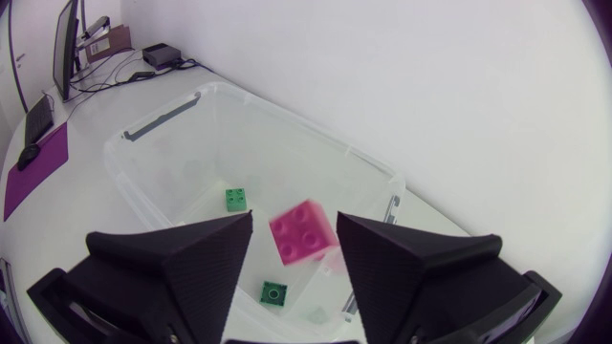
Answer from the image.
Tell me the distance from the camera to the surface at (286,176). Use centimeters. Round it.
around 29 cm
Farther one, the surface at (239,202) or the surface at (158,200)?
the surface at (239,202)
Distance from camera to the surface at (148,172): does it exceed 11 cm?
yep
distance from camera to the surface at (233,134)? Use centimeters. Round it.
around 31 cm
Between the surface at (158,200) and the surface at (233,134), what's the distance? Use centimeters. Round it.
around 15 cm
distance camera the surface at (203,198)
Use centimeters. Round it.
around 35 cm
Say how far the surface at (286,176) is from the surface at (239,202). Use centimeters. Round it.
around 10 cm
